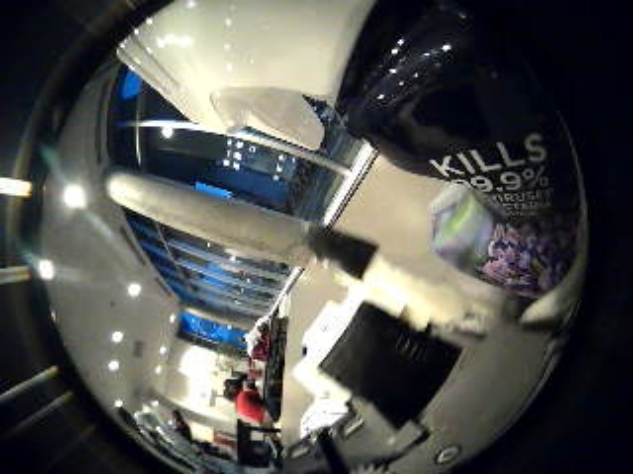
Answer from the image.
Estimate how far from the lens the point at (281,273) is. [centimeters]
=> ~338.2 cm
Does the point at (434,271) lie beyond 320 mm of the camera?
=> no
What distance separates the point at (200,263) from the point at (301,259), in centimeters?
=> ~326.4 cm
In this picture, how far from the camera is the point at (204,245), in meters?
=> ~2.917 m
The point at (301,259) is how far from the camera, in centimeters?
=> ~171.1 cm
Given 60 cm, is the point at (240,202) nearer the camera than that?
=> no
